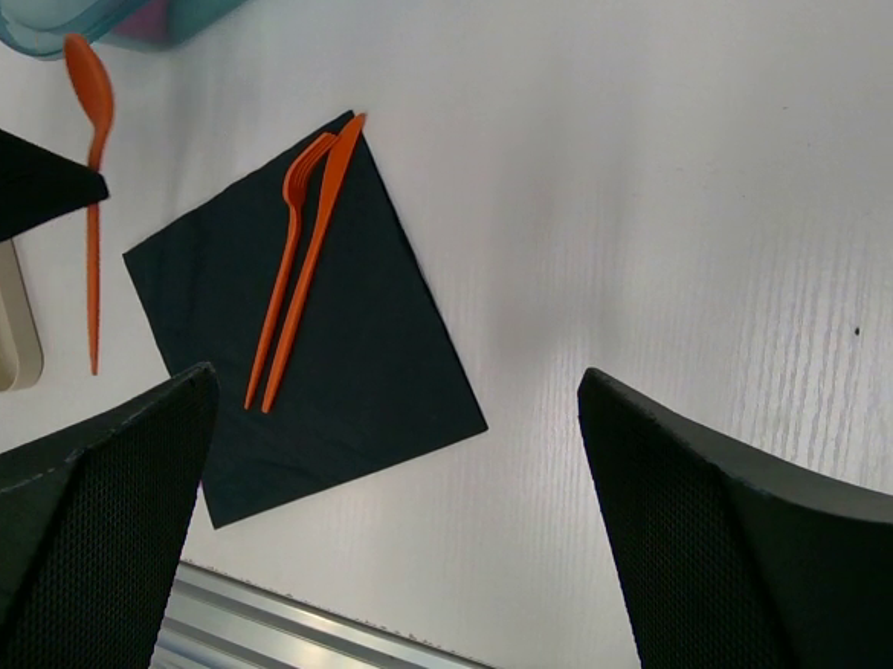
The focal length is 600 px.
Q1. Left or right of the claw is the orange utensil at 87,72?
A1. left

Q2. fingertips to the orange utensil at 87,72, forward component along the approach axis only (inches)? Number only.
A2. 6.8

